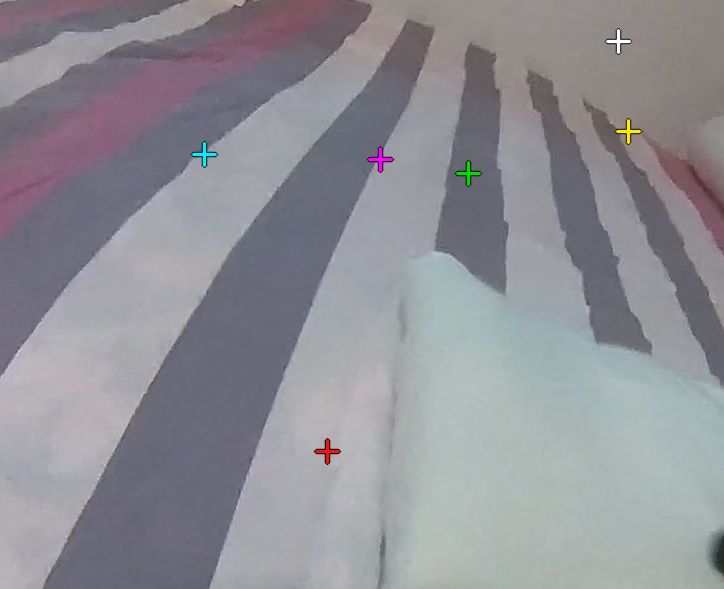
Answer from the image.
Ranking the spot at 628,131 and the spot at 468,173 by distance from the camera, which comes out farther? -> the spot at 628,131
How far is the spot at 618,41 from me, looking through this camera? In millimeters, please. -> about 1044 mm
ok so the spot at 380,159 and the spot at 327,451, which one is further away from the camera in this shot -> the spot at 380,159
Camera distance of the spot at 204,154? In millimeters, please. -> about 440 mm
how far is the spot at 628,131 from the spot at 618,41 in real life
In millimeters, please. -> about 155 mm
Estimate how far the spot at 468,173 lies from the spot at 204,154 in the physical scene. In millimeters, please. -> about 227 mm
